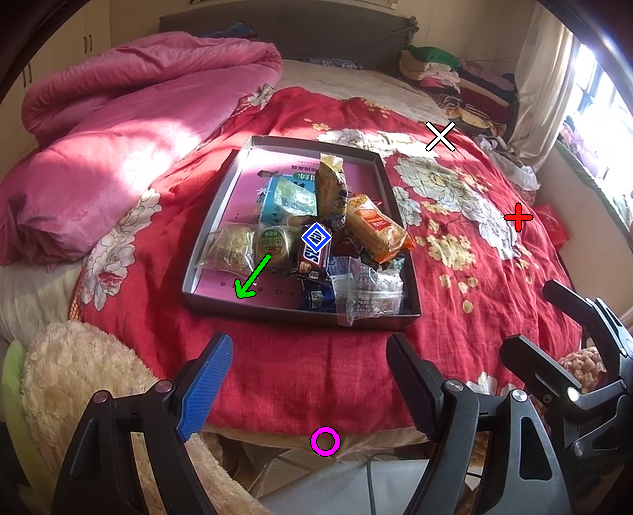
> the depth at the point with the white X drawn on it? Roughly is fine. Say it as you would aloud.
fifty-nine centimetres
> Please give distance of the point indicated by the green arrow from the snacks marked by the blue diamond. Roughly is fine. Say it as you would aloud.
nine centimetres
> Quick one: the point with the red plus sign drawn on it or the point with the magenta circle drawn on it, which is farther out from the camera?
the point with the red plus sign drawn on it
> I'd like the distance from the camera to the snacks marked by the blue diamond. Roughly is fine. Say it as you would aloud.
twenty-four centimetres
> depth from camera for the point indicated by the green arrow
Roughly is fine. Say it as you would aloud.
twenty-three centimetres
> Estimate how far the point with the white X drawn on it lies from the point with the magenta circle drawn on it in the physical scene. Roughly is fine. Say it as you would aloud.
seventy-nine centimetres
